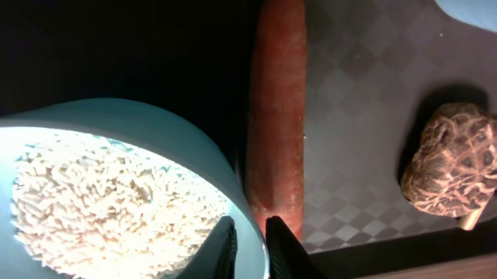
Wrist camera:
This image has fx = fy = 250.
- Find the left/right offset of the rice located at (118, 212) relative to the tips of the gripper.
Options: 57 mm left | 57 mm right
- 57 mm left
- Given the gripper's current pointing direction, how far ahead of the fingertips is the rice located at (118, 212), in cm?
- 1.3 cm.
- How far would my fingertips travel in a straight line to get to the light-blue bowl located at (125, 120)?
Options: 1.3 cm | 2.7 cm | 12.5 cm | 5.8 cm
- 5.8 cm
